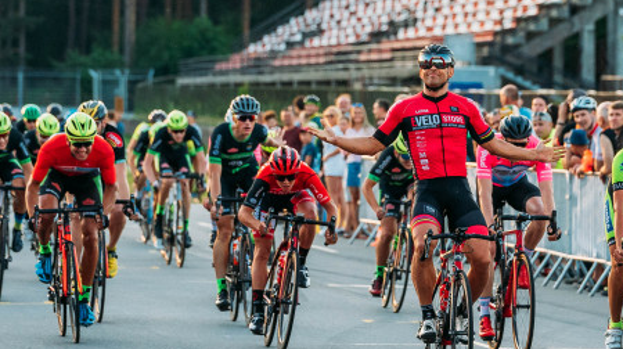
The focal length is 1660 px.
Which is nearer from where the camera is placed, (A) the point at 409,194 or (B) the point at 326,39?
(A) the point at 409,194

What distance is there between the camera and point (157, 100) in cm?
6329

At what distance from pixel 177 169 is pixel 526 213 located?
671 cm

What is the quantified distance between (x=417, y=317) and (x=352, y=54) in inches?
1509

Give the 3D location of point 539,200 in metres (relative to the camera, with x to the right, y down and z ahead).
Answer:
(1.89, 0.21, 13.79)

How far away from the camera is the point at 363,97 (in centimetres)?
3865

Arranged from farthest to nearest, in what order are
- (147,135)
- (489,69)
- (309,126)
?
1. (489,69)
2. (147,135)
3. (309,126)

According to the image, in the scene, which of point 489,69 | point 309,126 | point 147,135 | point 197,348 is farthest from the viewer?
point 489,69

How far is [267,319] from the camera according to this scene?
42.4ft

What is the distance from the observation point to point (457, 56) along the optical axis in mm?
43200

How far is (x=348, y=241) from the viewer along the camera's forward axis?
2475cm

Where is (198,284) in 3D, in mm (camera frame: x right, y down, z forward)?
(-1213, 1183, 17866)

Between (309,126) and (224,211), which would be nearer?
(309,126)

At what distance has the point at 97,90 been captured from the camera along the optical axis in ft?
232

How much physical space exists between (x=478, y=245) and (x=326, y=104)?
100ft

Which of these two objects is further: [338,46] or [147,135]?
[338,46]

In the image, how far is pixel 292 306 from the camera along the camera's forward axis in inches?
489

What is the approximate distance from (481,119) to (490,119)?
27.1ft

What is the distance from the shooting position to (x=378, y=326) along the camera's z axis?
47.2 ft

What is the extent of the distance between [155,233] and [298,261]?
902cm

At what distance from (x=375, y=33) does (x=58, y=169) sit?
42.1 metres

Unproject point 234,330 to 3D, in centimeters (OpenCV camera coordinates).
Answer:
(-65, 131, 1404)

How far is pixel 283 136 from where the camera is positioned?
2447cm
